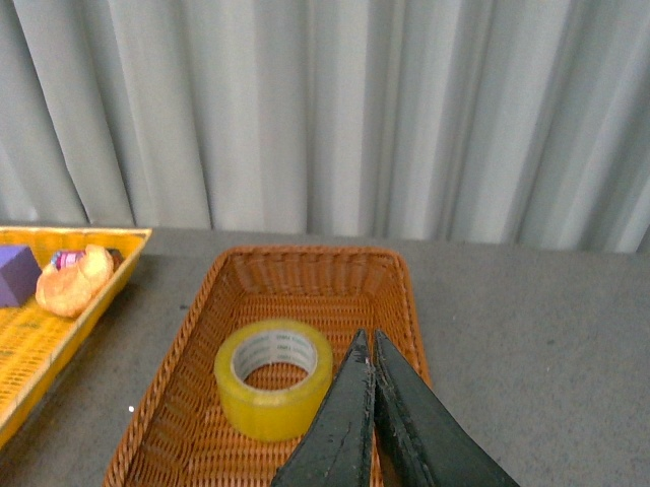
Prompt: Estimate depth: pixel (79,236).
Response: Roughly 594 mm.

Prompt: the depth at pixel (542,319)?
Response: Its depth is about 528 mm.

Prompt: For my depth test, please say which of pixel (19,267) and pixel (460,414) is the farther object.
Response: Pixel (19,267) is the farther one.

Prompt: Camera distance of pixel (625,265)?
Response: Around 644 mm.

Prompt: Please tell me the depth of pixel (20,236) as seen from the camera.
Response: The depth is 602 mm.

